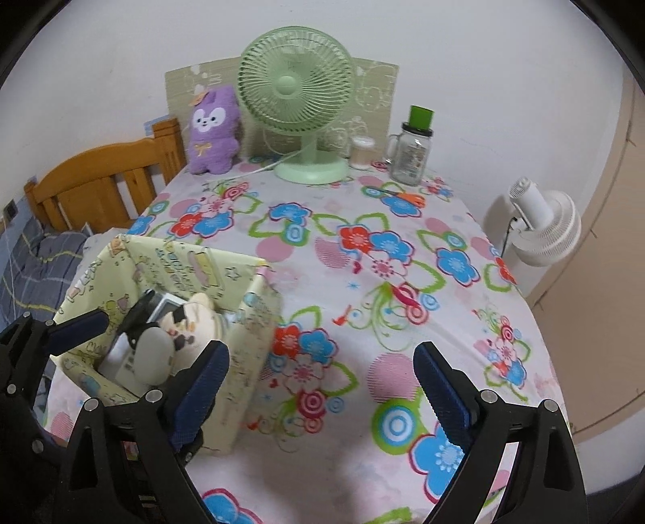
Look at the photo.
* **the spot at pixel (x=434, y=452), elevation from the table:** 0 mm
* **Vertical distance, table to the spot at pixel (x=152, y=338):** 54 mm
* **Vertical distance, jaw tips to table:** 114 mm
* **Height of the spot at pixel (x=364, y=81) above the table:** 217 mm
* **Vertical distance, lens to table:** 234 mm
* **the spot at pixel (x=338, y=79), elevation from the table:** 222 mm
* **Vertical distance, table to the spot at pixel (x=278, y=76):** 224 mm
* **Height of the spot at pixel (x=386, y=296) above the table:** 0 mm
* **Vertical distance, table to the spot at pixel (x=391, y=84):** 222 mm
